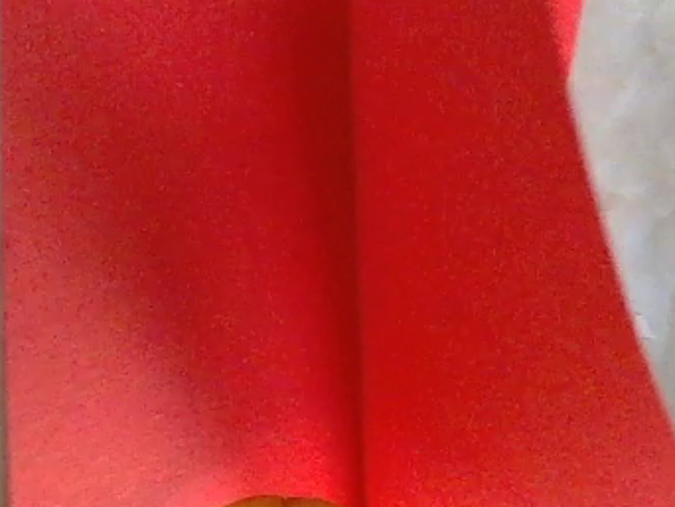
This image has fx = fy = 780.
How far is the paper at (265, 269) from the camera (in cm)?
8.4
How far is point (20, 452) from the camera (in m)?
0.085
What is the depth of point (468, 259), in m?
0.092
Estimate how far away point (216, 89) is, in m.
0.088
